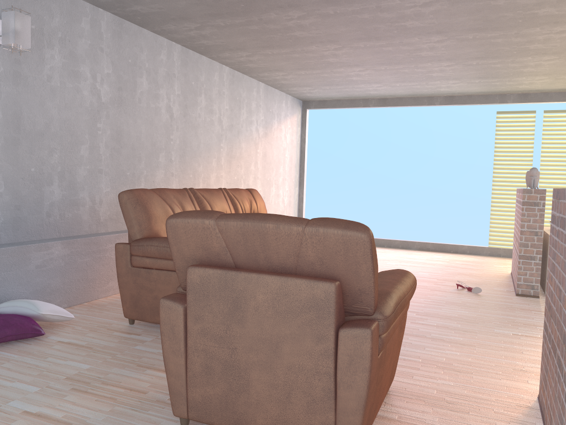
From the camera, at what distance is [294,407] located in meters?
1.81

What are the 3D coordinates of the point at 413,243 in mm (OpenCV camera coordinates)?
(2133, 512, 8034)

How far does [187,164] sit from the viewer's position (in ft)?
18.2

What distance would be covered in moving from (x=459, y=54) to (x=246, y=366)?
15.0ft

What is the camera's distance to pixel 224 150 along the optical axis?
20.6ft

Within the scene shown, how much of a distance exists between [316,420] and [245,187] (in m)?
5.23

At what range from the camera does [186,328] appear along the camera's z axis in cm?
198

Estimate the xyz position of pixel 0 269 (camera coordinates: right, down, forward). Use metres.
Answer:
(-1.90, 0.38, 3.29)

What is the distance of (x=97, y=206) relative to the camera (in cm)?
430

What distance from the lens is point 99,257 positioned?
162 inches

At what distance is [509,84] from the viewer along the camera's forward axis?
6.69 meters

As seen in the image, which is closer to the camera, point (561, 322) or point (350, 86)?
point (561, 322)

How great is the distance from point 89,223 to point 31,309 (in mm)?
1203

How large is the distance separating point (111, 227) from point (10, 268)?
1.18 m

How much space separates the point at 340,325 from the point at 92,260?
2896 millimetres

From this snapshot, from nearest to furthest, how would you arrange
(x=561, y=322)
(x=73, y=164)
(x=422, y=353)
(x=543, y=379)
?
1. (x=561, y=322)
2. (x=543, y=379)
3. (x=422, y=353)
4. (x=73, y=164)

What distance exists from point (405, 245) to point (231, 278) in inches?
260

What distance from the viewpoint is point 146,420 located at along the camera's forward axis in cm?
211

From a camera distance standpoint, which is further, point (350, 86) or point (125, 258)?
point (350, 86)

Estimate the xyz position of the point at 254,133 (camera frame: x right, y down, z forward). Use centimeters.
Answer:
(-41, -114, 703)

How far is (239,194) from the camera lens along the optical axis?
4716mm

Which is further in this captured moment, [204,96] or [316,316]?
[204,96]

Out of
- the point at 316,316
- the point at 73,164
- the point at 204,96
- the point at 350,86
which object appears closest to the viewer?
the point at 316,316
